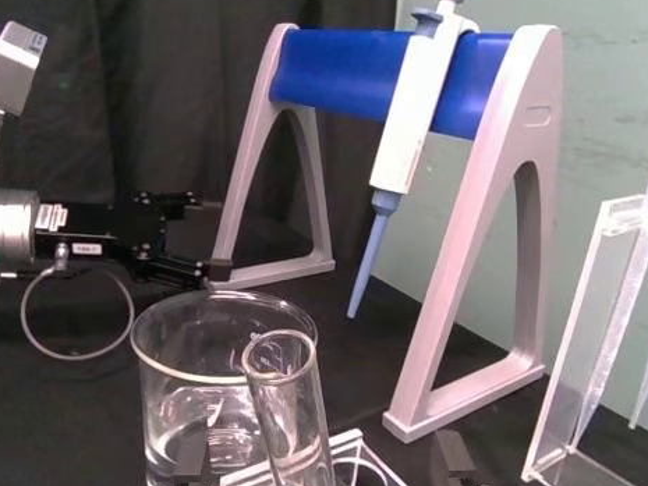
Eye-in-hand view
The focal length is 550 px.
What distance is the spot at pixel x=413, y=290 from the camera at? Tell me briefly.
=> Roughly 106.3 centimeters.
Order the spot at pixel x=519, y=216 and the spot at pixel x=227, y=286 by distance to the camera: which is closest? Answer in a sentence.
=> Pretty sure it's the spot at pixel x=519, y=216.
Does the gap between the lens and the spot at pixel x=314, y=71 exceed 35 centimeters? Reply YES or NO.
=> YES
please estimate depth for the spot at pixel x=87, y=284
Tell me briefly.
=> Around 57.2 centimeters.
